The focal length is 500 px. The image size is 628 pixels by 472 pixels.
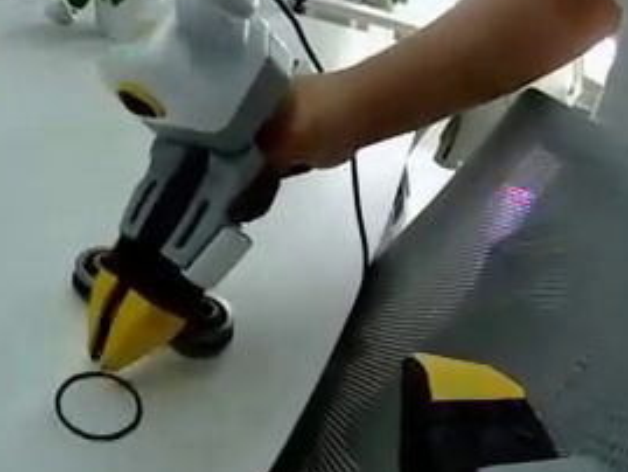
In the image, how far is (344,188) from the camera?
0.54m

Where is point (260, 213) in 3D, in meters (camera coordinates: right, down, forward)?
(-0.026, -0.011, 0.242)

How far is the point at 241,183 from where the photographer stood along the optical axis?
0.23 m

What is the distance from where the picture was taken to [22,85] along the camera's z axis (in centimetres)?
55.5

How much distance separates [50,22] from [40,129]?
63.4cm

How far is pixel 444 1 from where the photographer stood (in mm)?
5014

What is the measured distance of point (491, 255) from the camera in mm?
288

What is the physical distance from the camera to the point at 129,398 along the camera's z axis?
0.24m

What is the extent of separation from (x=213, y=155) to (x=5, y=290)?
16.3 centimetres

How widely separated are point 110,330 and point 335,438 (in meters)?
0.14

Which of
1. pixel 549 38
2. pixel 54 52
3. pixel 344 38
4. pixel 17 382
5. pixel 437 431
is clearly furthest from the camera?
pixel 344 38

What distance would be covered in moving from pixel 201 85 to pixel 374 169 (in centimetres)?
43.1

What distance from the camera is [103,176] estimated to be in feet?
1.38

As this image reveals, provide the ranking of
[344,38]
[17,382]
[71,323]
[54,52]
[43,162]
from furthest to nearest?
[344,38]
[54,52]
[43,162]
[71,323]
[17,382]

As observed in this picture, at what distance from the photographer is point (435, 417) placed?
0.311 feet

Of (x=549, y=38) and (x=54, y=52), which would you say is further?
(x=54, y=52)

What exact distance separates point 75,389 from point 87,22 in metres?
1.03

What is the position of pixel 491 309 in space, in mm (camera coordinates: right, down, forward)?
(96, 42, 252)

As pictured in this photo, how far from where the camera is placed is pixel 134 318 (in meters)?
0.23

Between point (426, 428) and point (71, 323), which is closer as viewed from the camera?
point (426, 428)

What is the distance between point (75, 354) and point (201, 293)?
86 mm

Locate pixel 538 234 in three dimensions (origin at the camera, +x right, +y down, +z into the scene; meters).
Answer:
(0.126, 0.005, 0.257)
